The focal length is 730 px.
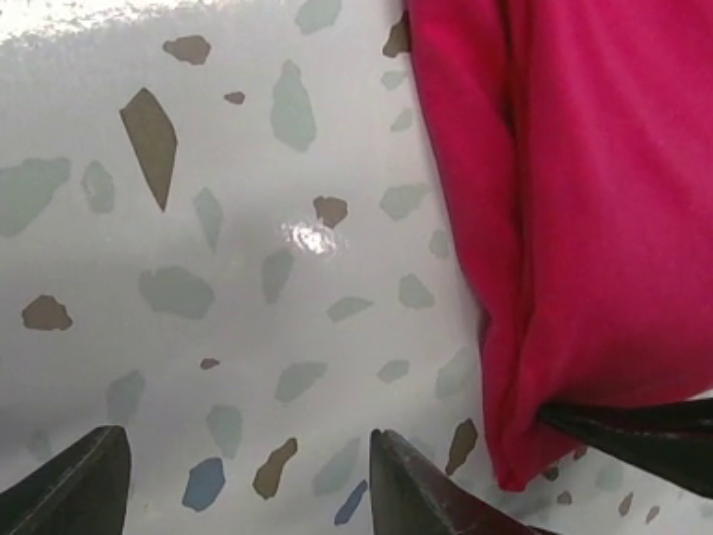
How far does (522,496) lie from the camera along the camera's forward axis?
275 mm

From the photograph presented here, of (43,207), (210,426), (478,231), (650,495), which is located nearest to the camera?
(43,207)

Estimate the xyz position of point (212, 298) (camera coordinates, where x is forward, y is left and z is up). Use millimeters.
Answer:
(182, 37, -8)

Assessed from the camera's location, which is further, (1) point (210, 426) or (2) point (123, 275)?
(1) point (210, 426)

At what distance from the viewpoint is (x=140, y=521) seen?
0.18m

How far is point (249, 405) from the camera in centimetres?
19.5

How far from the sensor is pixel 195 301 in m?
0.18

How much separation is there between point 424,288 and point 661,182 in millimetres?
78

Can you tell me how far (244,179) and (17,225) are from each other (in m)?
0.06

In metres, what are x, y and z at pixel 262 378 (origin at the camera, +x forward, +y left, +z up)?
(0.196, 0.026, -0.030)

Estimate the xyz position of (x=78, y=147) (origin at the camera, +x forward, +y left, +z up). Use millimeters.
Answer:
(155, 61, 26)

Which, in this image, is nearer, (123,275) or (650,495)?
(123,275)

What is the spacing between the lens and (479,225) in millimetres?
218

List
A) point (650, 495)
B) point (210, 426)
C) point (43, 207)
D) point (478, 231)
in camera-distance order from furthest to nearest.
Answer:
point (650, 495)
point (478, 231)
point (210, 426)
point (43, 207)

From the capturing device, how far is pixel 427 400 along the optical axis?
9.21 inches

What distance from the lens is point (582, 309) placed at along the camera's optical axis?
8.70 inches

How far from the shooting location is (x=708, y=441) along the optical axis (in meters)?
0.20

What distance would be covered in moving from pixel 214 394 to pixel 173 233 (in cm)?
4.5

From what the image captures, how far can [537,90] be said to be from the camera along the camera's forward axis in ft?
0.64

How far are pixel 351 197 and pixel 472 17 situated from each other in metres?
0.06

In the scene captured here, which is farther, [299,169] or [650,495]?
[650,495]

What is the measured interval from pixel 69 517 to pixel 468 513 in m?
0.06

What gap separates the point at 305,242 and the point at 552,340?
0.08 meters
